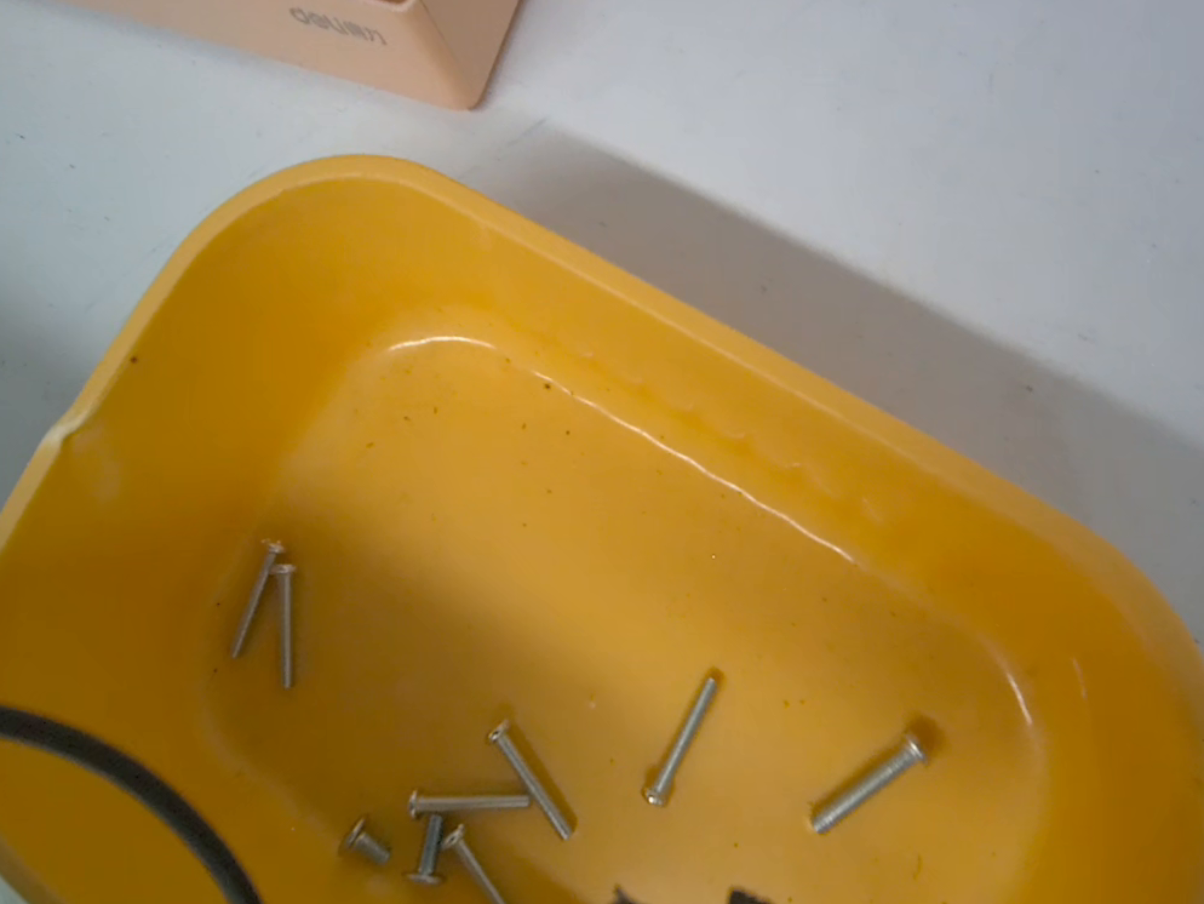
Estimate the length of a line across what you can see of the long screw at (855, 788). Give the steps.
True size ≈ 3.2 cm
Opposite edges: (811, 820), (919, 744)
Apparent size = √((919 − 811)² + (820 − 744)²) = 132 px
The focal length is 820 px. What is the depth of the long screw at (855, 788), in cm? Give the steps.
Distance from the camera = focal length × true size / apparent size = 820 × 3.2 / 132 = 19.9 cm
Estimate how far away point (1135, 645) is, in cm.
15.1
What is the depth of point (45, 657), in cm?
18.8
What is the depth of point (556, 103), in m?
0.257
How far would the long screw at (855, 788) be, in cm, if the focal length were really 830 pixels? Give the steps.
Distance from the camera = focal length × true size / apparent size = 830 × 3.2 / 132 = 20.1 cm
